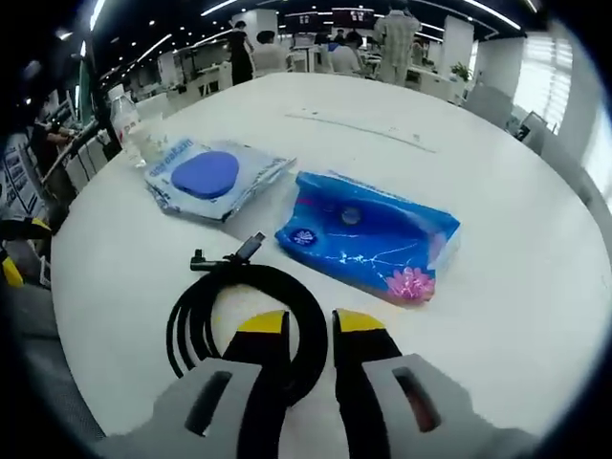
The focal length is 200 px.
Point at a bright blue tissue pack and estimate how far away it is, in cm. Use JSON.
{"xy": [373, 239], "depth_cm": 15.1}
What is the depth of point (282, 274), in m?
0.140
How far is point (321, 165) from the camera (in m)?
0.238
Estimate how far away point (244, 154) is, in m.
0.239
